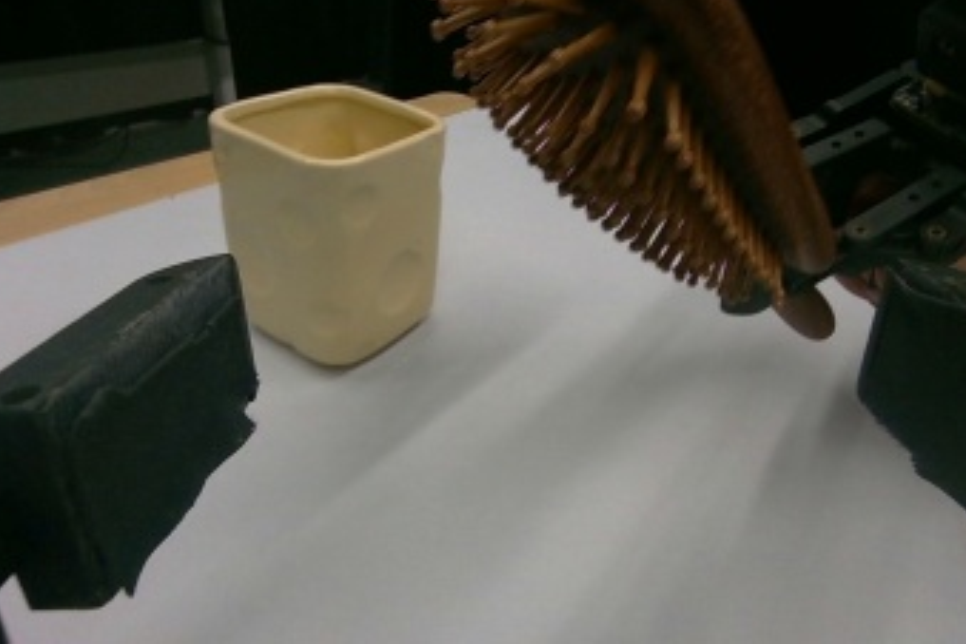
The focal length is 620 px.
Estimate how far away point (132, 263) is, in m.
0.355
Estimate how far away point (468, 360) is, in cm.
31.8
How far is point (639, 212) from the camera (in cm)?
14.7
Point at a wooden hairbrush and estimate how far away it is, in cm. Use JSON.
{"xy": [611, 58], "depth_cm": 13.2}
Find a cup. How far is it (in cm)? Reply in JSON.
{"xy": [326, 300], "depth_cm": 26.8}
